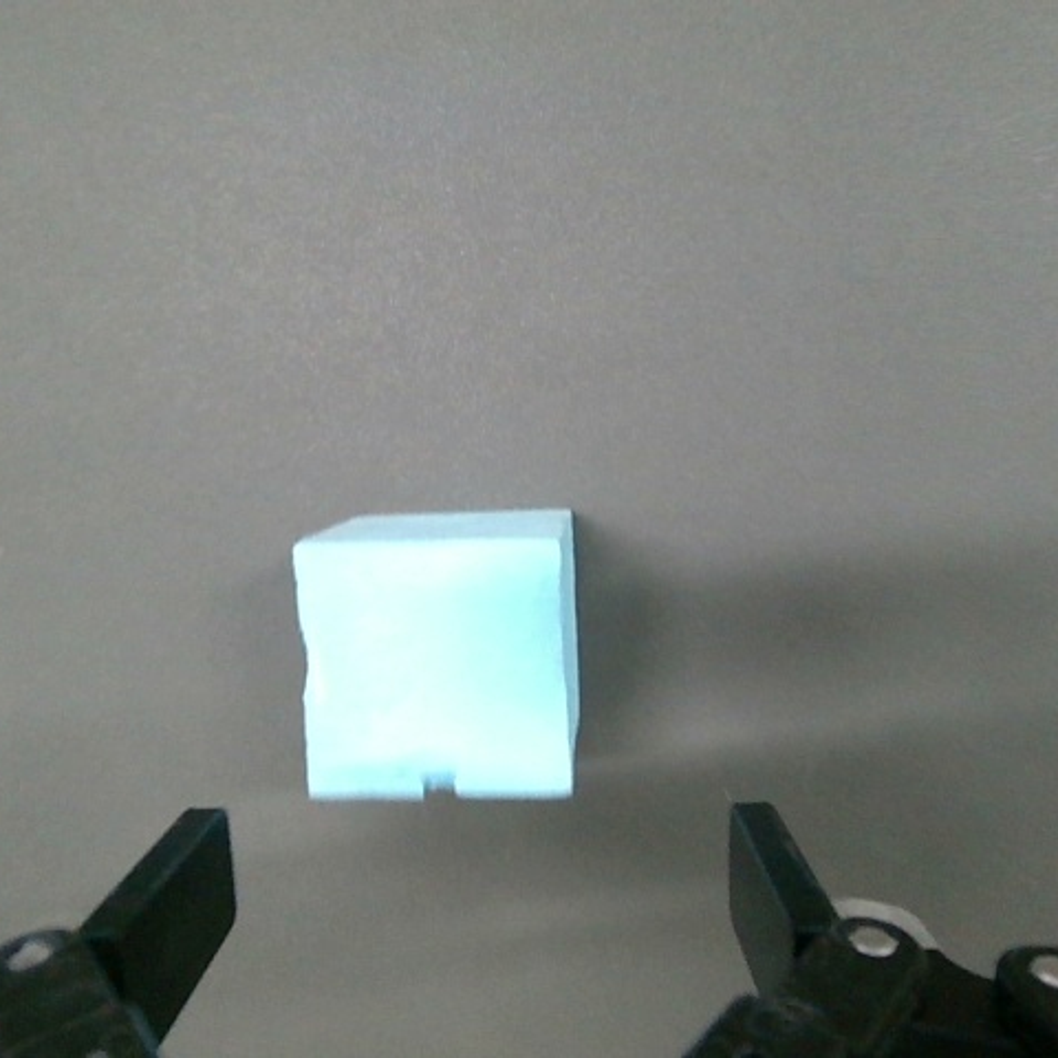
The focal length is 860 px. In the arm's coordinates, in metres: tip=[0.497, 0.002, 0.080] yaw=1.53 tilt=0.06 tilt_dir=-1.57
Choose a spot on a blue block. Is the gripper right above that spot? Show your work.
Blue block: pixel (439, 655)
Where the gripper would land: (502, 796)
Gap right in the picture ≈ -0.013 m
Gap up in the picture ≈ 0.033 m
Picture right, in the arm's axes = (cos(yaw), sin(yaw)) = (cos(1.53), sin(1.53)) = (0.041, 0.999)
Picture up, in the arm's axes = (-sin(yaw), cos(yaw)) = (-0.999, 0.041)
Move = gap right * picture right + gap up * picture up = -0.013 * (0.041, 0.999) + 0.033 * (-0.999, 0.041) = (-0.034, -0.012) m
Goal = tip + move = (0.497, 0.002) + (-0.034, -0.012) = (0.463, -0.010) m
Distance to move = sqrt((-0.034)^2 + (-0.012)^2) = 0.036 m
Lined up (within 0.02 m)? 0.036 >= 0.02, so no
